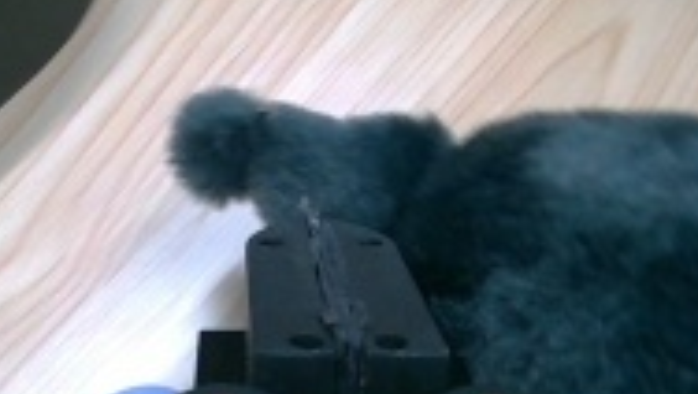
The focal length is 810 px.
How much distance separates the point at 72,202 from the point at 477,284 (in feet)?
0.285

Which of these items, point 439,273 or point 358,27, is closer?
point 439,273

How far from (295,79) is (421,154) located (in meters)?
0.066

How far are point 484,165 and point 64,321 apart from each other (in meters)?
0.076

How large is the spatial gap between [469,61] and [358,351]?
102mm

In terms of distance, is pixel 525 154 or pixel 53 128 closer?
pixel 525 154

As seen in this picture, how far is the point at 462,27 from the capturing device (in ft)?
0.568

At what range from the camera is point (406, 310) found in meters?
0.084

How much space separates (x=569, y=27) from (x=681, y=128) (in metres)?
0.081

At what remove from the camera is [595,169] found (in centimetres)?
9.2

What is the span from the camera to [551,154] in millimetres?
94

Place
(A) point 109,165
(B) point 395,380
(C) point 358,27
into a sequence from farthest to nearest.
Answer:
(C) point 358,27 → (A) point 109,165 → (B) point 395,380

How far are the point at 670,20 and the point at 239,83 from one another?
0.287 feet

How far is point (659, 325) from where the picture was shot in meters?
0.082

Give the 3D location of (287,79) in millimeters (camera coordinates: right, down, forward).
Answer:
(-13, -24, 164)

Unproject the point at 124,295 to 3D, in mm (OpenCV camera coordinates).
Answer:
(-39, 17, 134)

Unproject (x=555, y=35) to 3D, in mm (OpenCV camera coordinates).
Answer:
(41, -32, 172)

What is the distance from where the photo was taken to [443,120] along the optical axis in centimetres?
15.8

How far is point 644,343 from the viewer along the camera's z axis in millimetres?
82

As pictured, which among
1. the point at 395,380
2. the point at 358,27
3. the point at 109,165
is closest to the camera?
the point at 395,380

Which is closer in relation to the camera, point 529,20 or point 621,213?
point 621,213

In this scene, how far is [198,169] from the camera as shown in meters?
0.100

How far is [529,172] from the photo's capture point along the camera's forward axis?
9.3 centimetres
